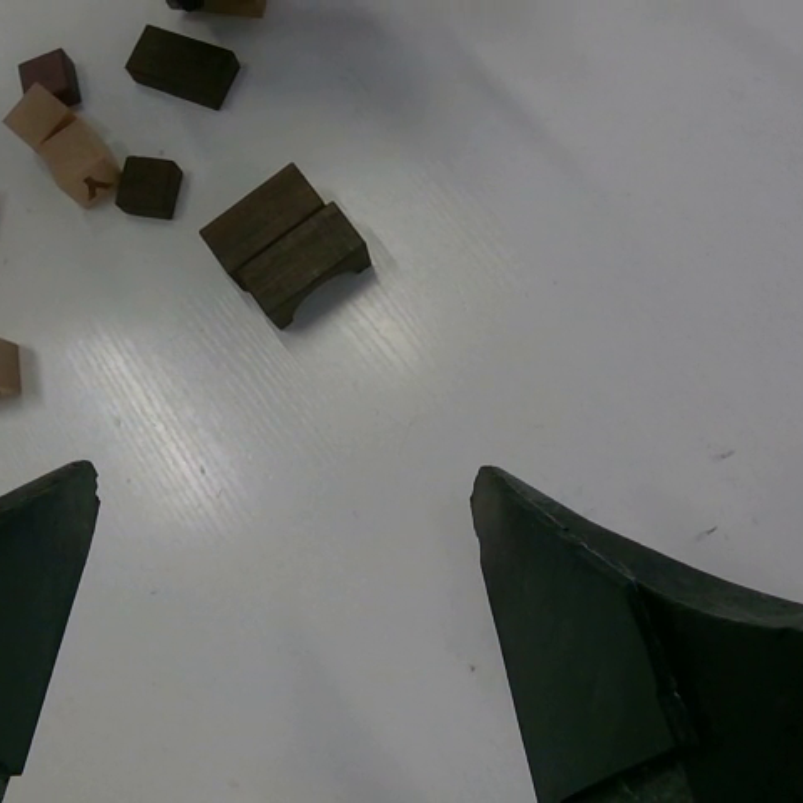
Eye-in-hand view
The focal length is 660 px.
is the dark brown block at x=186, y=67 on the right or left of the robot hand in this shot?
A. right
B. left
B
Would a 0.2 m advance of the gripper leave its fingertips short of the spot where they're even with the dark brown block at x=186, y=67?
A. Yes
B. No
A
